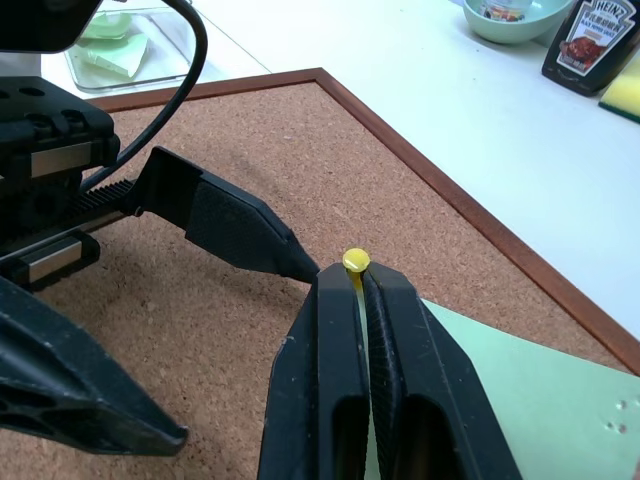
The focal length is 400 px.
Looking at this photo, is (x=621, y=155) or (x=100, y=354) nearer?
(x=100, y=354)

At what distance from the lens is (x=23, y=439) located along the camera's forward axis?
0.424 feet

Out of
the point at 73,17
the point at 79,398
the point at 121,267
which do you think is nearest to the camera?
the point at 79,398

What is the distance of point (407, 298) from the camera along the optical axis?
77 mm

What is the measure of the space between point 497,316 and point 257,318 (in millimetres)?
117

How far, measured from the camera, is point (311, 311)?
0.078m

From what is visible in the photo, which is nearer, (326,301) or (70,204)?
(326,301)

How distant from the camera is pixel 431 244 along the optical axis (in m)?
0.220

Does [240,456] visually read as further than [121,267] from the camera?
No

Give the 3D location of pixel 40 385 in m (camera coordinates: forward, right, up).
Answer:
(0.069, -0.048, -0.026)

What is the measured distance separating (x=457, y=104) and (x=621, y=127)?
183mm

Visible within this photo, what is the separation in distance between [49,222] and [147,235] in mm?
68

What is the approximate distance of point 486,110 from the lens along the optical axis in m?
0.372

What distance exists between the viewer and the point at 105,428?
0.075 meters

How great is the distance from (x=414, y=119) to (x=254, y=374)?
0.866 ft

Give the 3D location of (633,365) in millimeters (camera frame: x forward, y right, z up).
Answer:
(182, 150, -59)

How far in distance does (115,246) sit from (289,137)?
0.137 m

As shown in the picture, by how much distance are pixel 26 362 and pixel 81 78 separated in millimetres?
290

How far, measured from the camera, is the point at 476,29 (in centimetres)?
50.3

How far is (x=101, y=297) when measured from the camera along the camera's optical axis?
6.61 inches

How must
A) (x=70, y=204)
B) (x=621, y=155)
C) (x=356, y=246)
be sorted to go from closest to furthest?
(x=70, y=204)
(x=356, y=246)
(x=621, y=155)

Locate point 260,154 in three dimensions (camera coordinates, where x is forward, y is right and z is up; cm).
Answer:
(25.4, -3.5, 5.6)

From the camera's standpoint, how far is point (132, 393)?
77 millimetres
